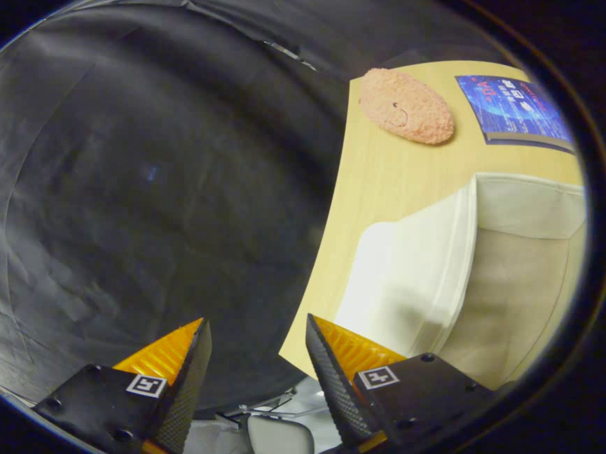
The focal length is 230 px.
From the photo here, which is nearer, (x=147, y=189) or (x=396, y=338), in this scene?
(x=396, y=338)

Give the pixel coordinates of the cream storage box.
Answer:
(511,280)

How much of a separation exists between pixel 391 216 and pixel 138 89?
580 mm

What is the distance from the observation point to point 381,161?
0.43 meters

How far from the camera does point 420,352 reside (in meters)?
0.27

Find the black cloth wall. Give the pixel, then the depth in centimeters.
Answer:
[118,196], 32.2 centimeters

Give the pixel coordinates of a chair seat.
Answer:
(279, 439)

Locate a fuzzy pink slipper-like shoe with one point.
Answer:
(405, 105)

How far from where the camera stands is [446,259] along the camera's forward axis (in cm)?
29.4

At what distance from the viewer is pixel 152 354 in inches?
2.90

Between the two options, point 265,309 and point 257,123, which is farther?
point 265,309

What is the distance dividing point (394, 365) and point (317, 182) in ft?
1.85

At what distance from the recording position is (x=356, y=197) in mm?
468

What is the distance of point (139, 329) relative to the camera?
333 millimetres

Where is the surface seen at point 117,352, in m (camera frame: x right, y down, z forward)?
(-0.371, 0.311, 0.290)

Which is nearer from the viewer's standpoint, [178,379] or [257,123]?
[178,379]

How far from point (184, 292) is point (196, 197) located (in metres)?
0.23

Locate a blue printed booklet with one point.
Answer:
(514, 108)

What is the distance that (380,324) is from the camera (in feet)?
1.14

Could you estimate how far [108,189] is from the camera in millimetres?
307

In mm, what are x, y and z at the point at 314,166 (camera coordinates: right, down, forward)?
(34, -180, 586)

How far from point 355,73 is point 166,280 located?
2.705 ft
